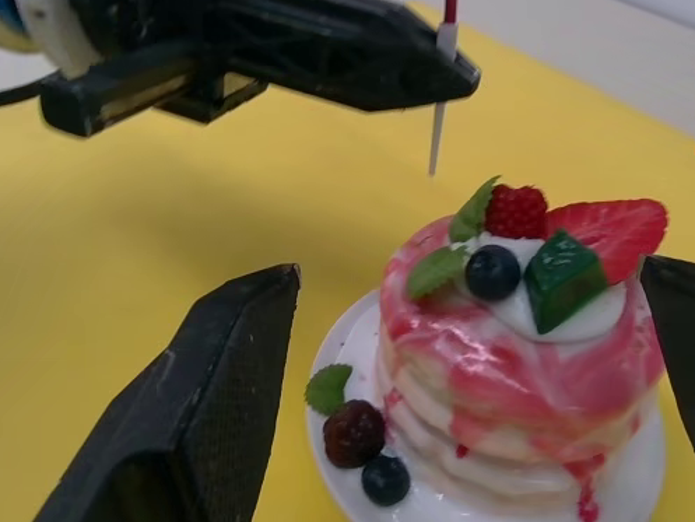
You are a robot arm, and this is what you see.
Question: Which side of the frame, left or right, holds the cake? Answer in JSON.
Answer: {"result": "right"}

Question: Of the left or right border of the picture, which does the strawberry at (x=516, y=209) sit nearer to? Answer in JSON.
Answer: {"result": "right"}

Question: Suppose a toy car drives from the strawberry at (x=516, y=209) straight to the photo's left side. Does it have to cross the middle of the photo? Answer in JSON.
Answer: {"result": "yes"}

